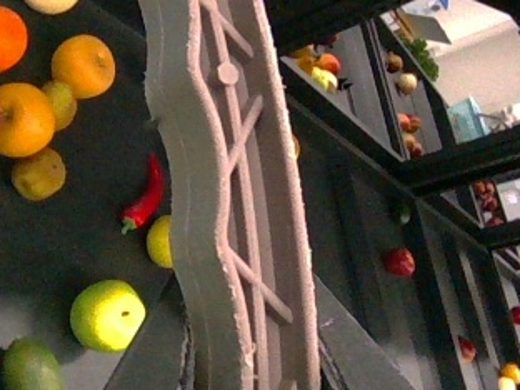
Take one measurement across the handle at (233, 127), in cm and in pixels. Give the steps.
Real span ≈ 1.6 cm
Opposite edges: (163, 140), (289, 118)
Apparent span = sqrt((289 - 163)^2 + (140 - 118)^2) = 128 px
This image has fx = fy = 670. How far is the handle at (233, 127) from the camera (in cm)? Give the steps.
Distance = focal length * real span / apparent span = 670 * 1.6 / 128 = 8.4 cm
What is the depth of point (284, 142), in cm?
8.2
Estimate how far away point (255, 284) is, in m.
0.076
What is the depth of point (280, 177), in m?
0.081
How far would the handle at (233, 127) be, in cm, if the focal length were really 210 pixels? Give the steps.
Distance = focal length * real span / apparent span = 210 * 1.6 / 128 = 2.6 cm
